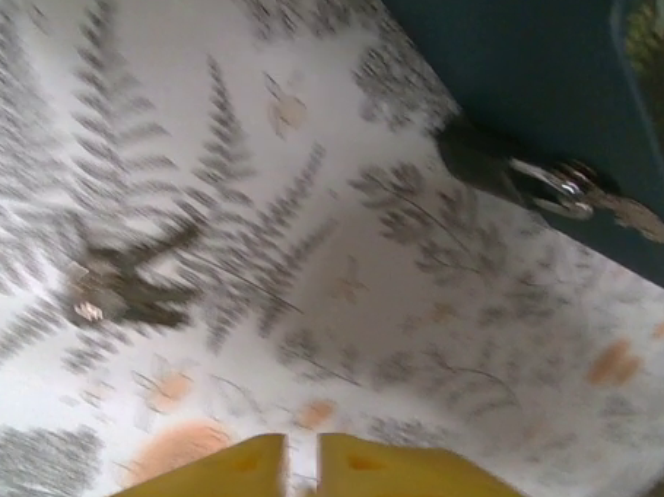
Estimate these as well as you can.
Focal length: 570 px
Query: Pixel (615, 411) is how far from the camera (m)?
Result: Estimated at 0.445 metres.
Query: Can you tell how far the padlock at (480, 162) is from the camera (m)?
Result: I'd estimate 0.183 metres.
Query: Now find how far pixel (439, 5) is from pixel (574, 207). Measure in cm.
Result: 7.6 centimetres or so.
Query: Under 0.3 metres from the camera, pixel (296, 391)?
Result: Yep
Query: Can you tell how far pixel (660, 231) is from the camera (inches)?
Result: 6.0 inches.
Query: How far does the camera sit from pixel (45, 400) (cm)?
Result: It's roughly 16.5 centimetres from the lens.
